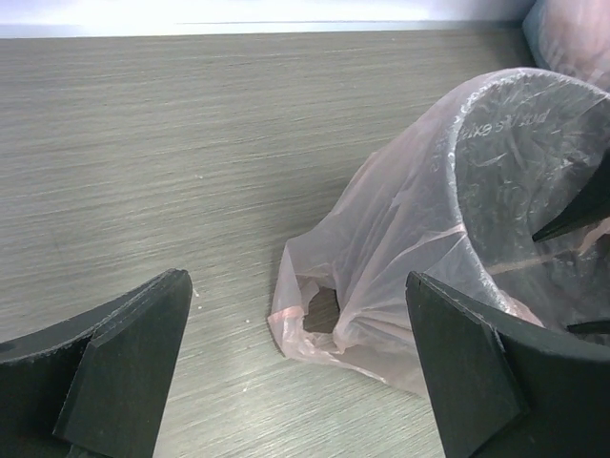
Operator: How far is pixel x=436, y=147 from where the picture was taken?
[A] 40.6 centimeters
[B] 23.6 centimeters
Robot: [B] 23.6 centimeters
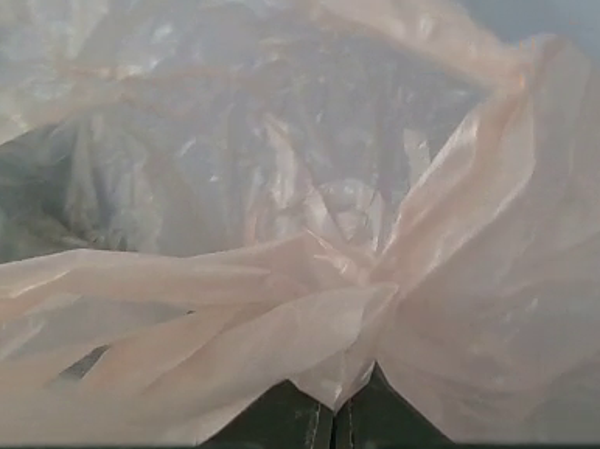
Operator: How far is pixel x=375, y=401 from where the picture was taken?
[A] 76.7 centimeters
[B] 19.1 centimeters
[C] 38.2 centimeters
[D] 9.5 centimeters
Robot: [D] 9.5 centimeters
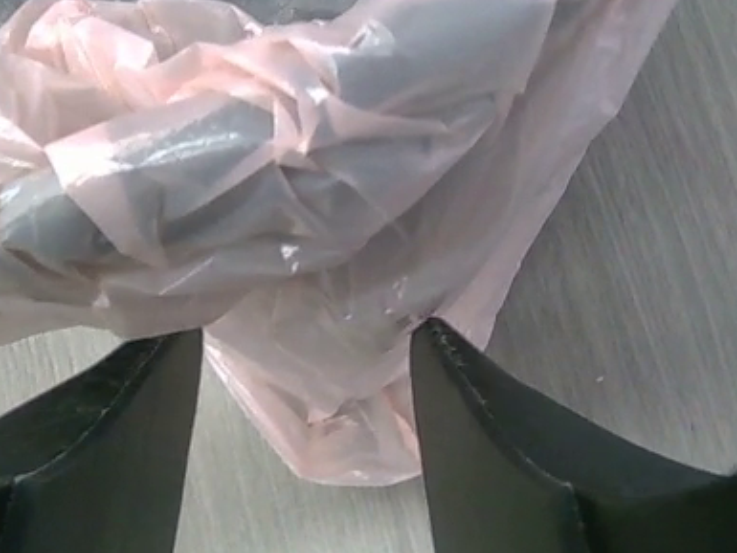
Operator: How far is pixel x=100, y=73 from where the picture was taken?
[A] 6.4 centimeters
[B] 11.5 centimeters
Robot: [B] 11.5 centimeters
